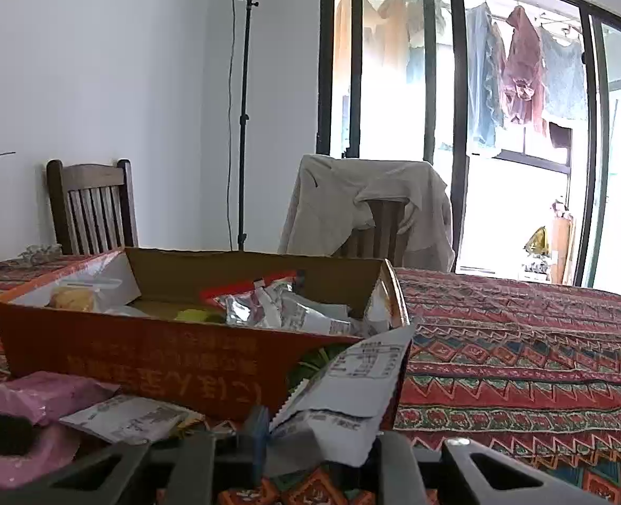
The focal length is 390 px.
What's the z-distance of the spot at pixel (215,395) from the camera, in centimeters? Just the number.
23.5

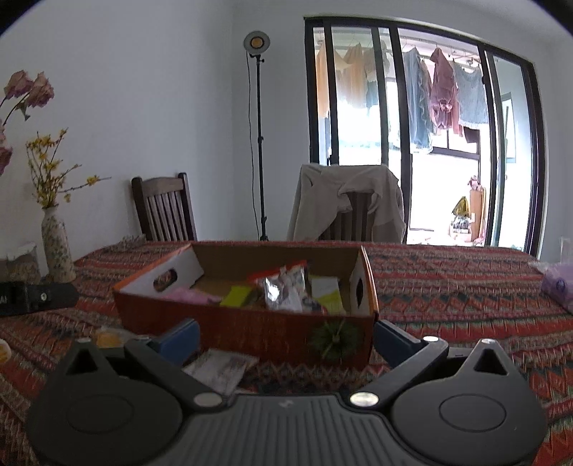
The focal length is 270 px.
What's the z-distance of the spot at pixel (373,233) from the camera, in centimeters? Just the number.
121.1

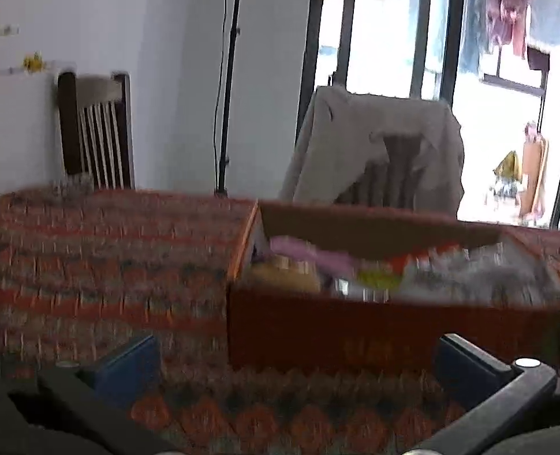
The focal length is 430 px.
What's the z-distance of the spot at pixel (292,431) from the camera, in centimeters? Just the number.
26.2

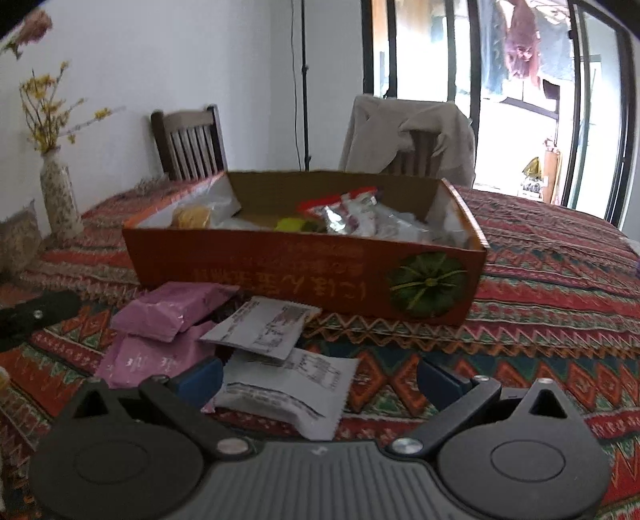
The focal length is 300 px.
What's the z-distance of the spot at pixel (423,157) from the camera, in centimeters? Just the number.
105.8

